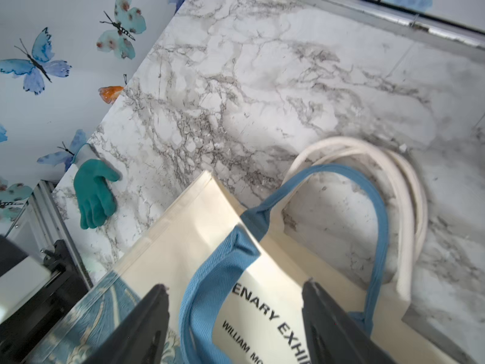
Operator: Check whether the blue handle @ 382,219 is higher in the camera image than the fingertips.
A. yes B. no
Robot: A. yes
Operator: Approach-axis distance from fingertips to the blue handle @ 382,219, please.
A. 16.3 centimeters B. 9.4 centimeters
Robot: A. 16.3 centimeters
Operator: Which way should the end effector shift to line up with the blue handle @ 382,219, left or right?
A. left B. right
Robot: B. right
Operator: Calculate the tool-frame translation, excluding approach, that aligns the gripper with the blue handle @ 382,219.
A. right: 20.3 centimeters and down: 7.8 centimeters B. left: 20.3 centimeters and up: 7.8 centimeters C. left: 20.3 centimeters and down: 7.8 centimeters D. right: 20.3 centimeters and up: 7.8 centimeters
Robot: A. right: 20.3 centimeters and down: 7.8 centimeters
